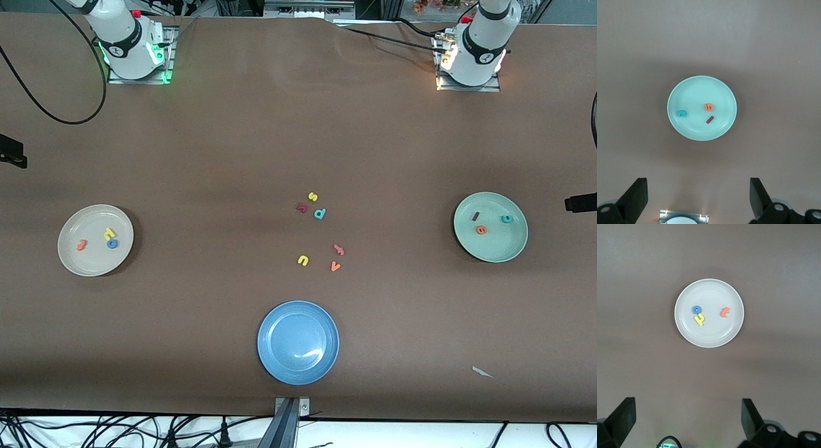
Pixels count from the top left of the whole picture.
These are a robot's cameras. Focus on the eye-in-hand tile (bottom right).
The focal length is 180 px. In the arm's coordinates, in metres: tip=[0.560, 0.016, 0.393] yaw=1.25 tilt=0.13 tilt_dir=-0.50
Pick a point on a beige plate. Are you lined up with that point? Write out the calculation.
Beige plate: pixel (710, 336)
Where the gripper would land: (700, 324)
Offset right in the image ≈ 0.031 m
Offset up in the image ≈ -0.036 m
Image right, in the arm's axes = (cos(yaw), sin(yaw)) = (cos(1.25), sin(1.25)) = (0.315, 0.949)
Image up, in the arm's axes = (-sin(yaw), cos(yaw)) = (-0.949, 0.315)
Move = offset right * image right + offset up * image up = 0.031 * (0.315, 0.949) + (-0.036) * (-0.949, 0.315) = (0.044, 0.018) m
New position = tip + move = (0.560, 0.016) + (0.044, 0.018) = (0.604, 0.034) m
Distance to move = sqrt(0.044^2 + 0.018^2) = 0.048 m
Lined up (within 0.02 m)? 0.048 >= 0.02, so no
